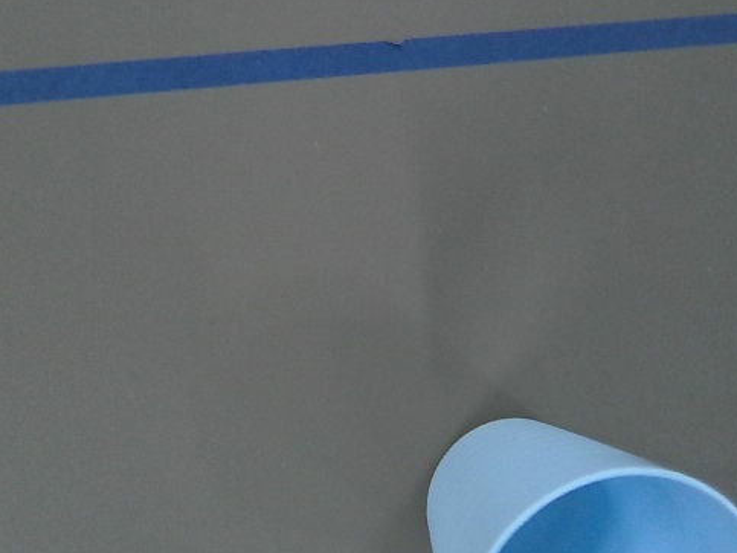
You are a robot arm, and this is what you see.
### distance camera point column 447, row 378
I'd say 0.236 metres.

### Where along the depth axis is point column 159, row 272, counting from the camera?
I'd say 0.222 metres.

### Find the depth of point column 310, row 431.
I'd estimate 0.231 metres.

### I'd like the distance from the camera to point column 579, row 364.
0.242 metres or so.

### How far is point column 214, row 14 from me, looking through this camera?
I'd estimate 0.219 metres.

### Give the depth of point column 212, row 203 relative to the camera.
Somewhere near 0.223 metres.

### i need the depth for point column 603, row 216
Around 0.239 metres.

